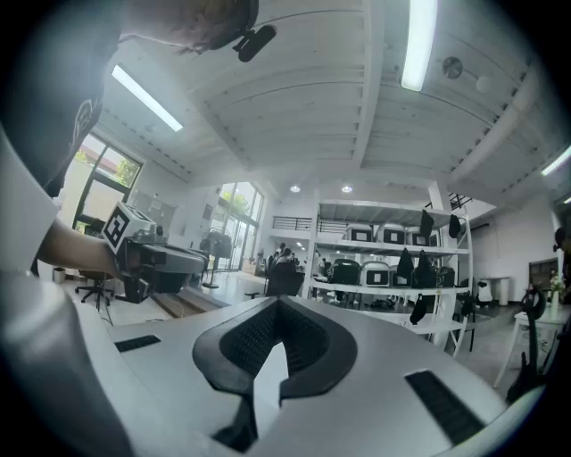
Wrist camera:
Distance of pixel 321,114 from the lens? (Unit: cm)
I'd say 141.7 cm.
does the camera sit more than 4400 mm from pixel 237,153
No.
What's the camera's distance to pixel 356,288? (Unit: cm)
It's about 112.3 cm away.
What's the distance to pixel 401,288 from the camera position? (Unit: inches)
Pixel 401,288 sits about 41.8 in away.
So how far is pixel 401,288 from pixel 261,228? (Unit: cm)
Close to 547.9 cm.
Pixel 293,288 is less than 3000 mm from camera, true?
Yes.
